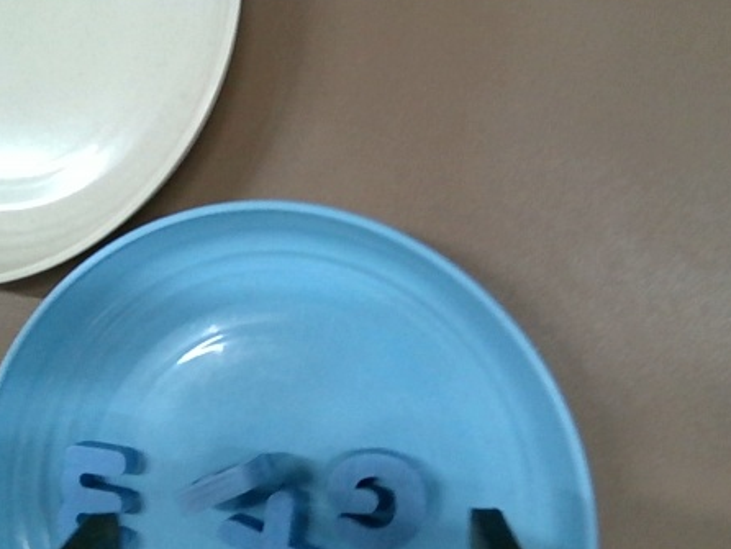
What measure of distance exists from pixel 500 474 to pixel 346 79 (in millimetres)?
141

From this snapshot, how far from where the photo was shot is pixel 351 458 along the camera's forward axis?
0.676 ft

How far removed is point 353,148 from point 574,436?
11.6 centimetres

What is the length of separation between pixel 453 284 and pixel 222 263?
7.7 cm

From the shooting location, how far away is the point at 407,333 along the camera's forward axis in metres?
0.205

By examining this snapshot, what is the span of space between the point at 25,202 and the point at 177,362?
0.282 ft

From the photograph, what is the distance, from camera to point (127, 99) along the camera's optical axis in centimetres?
23.0

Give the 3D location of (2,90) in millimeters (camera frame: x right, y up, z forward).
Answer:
(-140, 71, 238)

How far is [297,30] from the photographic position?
0.740 ft

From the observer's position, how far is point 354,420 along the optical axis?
20.9cm

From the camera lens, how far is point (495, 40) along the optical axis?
0.216m

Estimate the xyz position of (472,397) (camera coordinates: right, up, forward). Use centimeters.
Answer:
(3.3, -3.9, 20.0)

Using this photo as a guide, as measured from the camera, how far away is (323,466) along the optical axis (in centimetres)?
21.0

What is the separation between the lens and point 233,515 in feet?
0.682

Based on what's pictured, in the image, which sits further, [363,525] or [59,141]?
[59,141]

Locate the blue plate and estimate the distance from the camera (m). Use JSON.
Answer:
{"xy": [284, 308], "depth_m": 0.213}

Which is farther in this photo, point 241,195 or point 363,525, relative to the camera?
point 241,195
